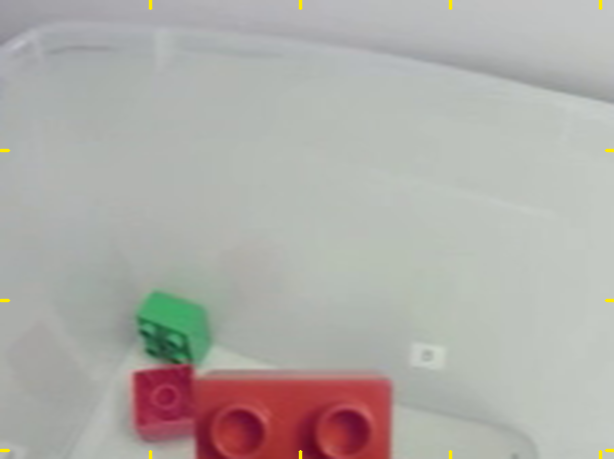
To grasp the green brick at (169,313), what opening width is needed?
Approx. 3.8 centimetres.

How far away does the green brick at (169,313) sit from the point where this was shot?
Approx. 31.1 centimetres.

